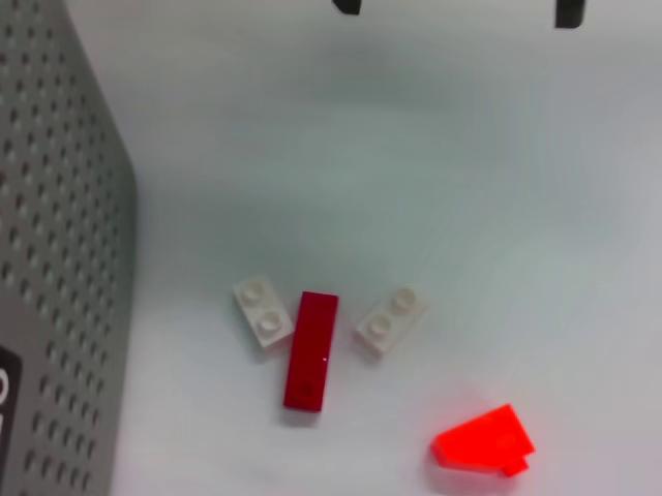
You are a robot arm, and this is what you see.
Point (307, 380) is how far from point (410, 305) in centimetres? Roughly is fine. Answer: ~5 centimetres.
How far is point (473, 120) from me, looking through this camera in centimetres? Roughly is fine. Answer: ~32 centimetres.
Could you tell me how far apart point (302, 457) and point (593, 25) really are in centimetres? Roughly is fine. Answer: ~28 centimetres.
